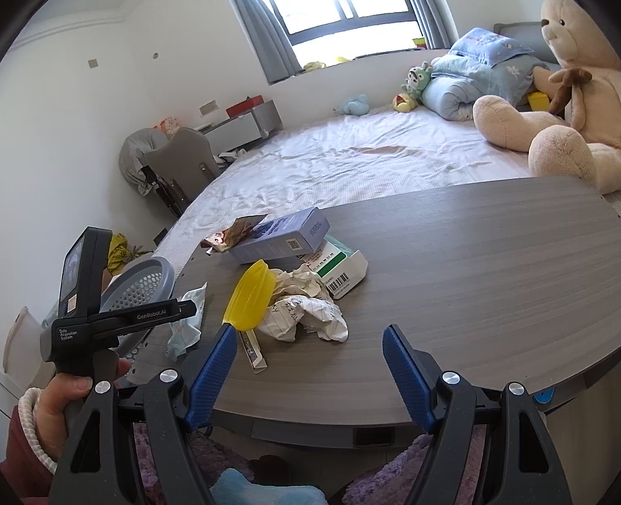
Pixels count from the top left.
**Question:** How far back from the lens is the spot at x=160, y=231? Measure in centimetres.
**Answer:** Around 168.8 cm.

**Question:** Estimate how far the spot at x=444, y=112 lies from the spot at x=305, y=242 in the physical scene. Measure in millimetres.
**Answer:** Around 1131 mm.

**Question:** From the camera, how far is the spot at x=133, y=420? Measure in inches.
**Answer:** Around 2.3 in.

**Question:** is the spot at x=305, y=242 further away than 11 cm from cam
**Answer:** Yes.

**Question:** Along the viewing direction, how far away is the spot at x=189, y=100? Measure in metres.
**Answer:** Around 1.612 m.

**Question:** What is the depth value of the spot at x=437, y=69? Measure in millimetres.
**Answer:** Around 944 mm.

